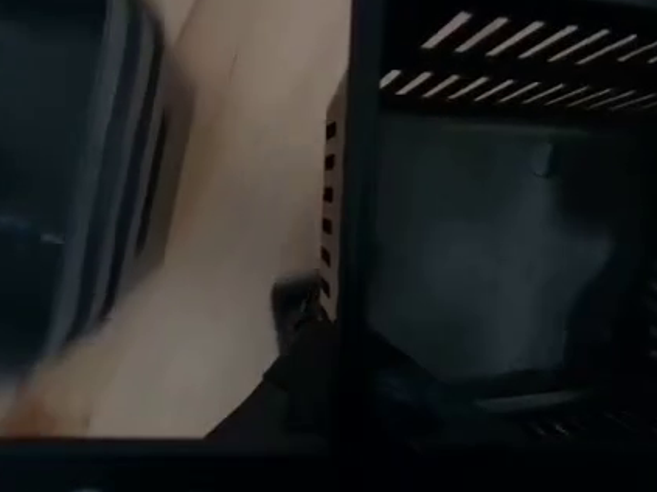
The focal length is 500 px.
At what distance from the camera does the surface at 646,308 appear, in centimetres? Roughly is fine. Tell me briefly.
Answer:
Along the camera's viewing axis, the surface at 646,308 is 23 centimeters out.
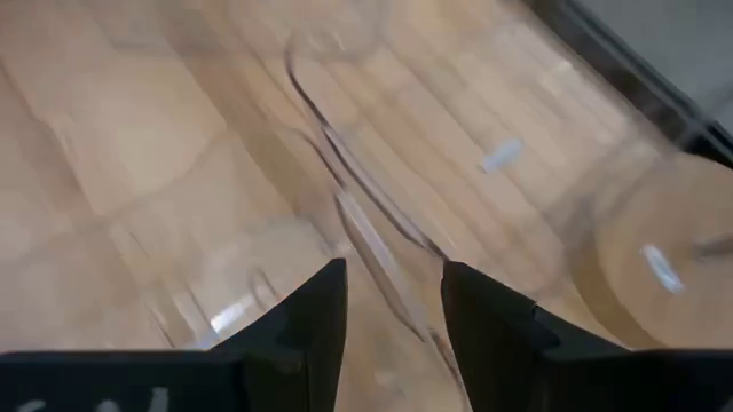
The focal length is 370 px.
At what distance from the camera does the surface at 647,66 appear, in centimetres? Roughly is fine. Tell me briefly.
Answer:
Along the camera's viewing axis, the surface at 647,66 is 34 centimeters out.
